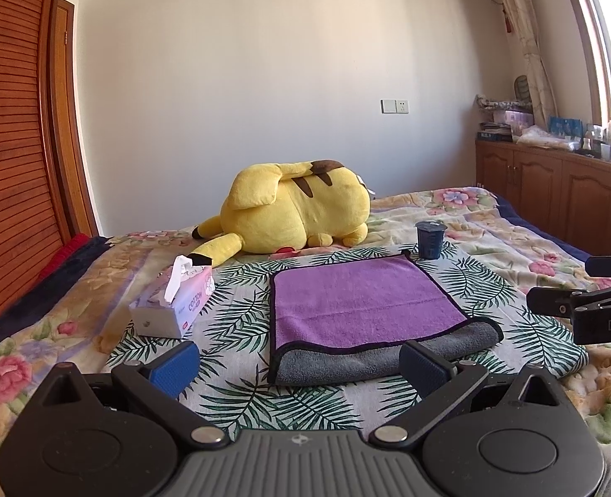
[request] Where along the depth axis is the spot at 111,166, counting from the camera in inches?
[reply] I'd estimate 61.0 inches.
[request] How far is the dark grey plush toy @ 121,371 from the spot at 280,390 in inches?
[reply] I'd need a view that shows the dark grey plush toy, and this one doesn't.
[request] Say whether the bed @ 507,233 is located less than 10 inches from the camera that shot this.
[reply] No.
